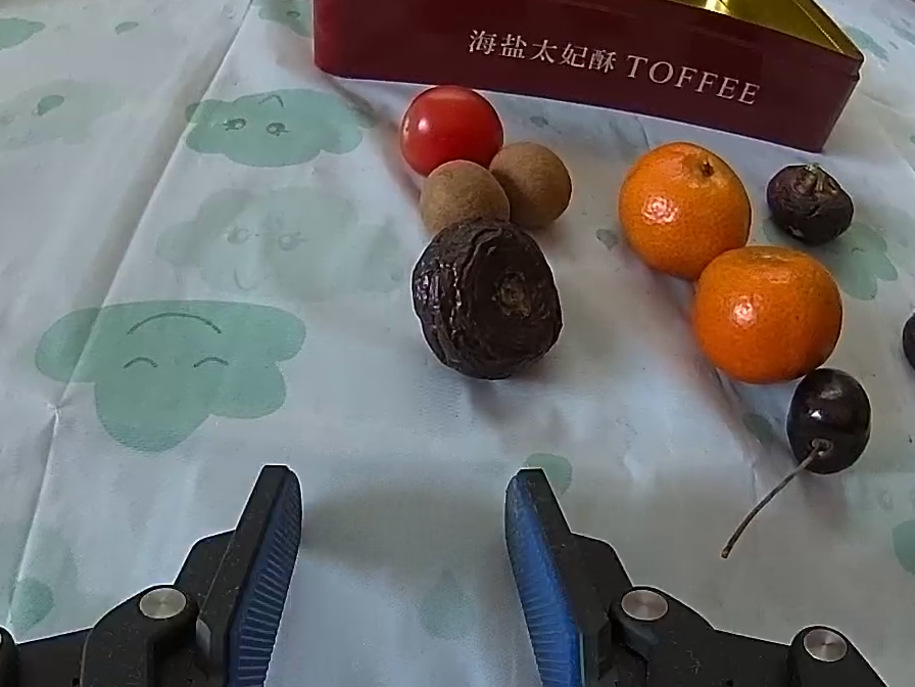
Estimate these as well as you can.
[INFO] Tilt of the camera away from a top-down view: 36 degrees
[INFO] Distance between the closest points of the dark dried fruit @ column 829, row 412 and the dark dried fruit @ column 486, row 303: 6.5 cm
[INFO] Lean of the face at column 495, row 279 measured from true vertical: 50 degrees
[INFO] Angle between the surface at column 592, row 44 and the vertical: 1 degree
